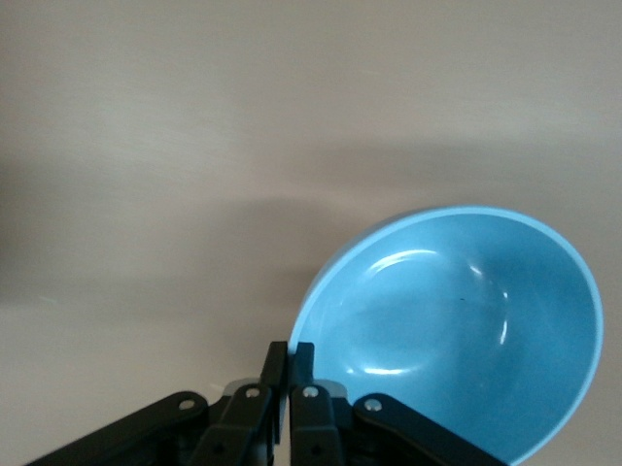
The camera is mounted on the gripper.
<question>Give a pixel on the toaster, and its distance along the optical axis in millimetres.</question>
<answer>not in this picture</answer>
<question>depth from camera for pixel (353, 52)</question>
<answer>about 242 mm</answer>
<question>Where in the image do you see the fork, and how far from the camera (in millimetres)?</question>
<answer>fork not visible</answer>
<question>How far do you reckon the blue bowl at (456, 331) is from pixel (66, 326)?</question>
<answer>about 265 mm</answer>
